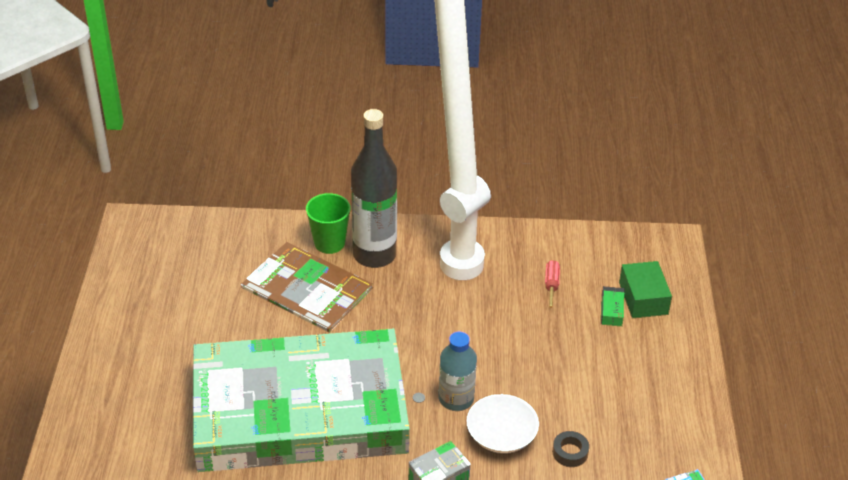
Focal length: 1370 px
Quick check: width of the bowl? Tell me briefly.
Approximately 0.3 ft.

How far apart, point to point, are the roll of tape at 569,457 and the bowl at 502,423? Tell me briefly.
Straight line: 0.4 ft.

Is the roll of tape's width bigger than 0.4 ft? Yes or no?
no

